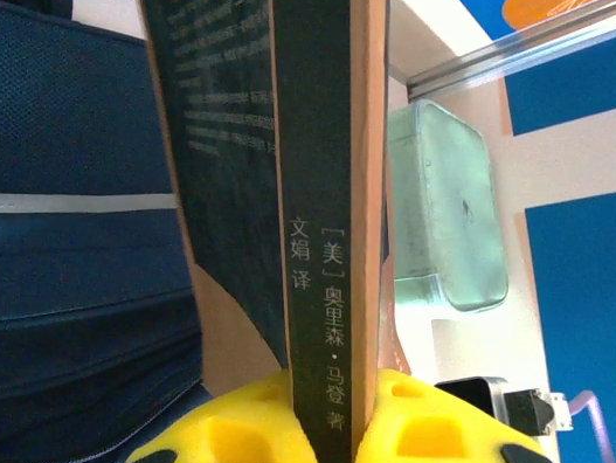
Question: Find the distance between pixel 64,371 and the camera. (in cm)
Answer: Close to 22.5 cm.

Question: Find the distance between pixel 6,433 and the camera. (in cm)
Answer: Close to 20.3 cm.

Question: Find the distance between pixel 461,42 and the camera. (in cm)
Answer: Close to 66.5 cm.

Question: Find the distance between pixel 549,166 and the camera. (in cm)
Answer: Close to 63.2 cm.

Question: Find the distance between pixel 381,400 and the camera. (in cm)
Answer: Close to 7.8 cm.

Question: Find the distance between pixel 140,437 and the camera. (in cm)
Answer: Close to 23.5 cm.

